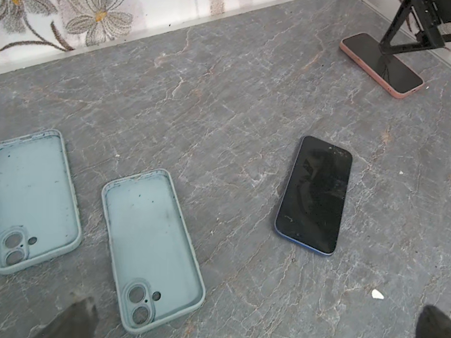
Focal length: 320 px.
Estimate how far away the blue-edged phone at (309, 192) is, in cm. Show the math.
Actual size: about 7.2 cm
Opposite edges: (285, 185), (344, 203)
Apparent size = sqrt((344 - 285)^2 + (203 - 185)^2) = 62 px
Depth = focal length * actual size / apparent size = 320 * 7.2 / 62 = 37.2 cm
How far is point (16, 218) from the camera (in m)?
0.326
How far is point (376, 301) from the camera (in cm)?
33.0
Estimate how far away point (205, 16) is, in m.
0.634
